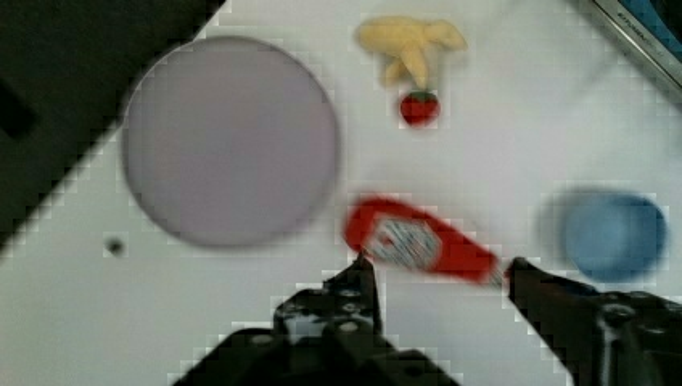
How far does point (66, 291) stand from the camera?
0.54 metres

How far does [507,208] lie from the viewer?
22.94 inches

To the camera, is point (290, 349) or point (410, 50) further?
point (410, 50)

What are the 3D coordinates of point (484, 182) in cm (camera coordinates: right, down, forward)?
(16.0, -0.6, 58.3)

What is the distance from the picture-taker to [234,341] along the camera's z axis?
104 millimetres

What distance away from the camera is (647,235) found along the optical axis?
1.909 ft

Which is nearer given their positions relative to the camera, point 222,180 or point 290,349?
point 290,349

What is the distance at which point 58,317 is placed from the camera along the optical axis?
0.54 m

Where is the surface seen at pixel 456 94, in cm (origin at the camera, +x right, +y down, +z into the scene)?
(12.6, -10.9, 58.1)

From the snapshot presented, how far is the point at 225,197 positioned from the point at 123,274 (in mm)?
140

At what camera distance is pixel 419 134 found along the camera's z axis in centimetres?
57.8

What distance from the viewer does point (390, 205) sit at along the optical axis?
1.823 feet

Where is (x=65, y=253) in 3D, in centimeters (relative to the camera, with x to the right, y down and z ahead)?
(-30.9, 7.2, 54.3)

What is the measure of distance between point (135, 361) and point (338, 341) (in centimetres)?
52.6

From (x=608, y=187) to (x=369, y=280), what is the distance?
548 mm

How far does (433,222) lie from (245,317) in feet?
0.78

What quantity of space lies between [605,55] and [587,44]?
0.03 metres

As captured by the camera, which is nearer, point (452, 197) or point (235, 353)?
point (235, 353)

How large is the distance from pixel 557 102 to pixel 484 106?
8.9 centimetres

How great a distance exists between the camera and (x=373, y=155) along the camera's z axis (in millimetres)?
573

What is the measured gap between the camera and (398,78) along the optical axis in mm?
573
